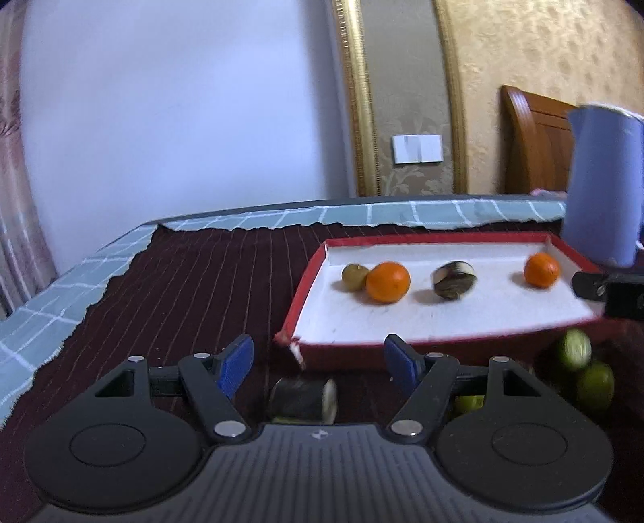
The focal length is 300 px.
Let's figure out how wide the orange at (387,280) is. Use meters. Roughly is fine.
0.04 m
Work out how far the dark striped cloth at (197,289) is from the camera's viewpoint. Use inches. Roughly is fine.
15 in
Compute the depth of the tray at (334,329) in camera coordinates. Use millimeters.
265 mm
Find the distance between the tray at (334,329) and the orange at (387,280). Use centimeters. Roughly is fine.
7 cm
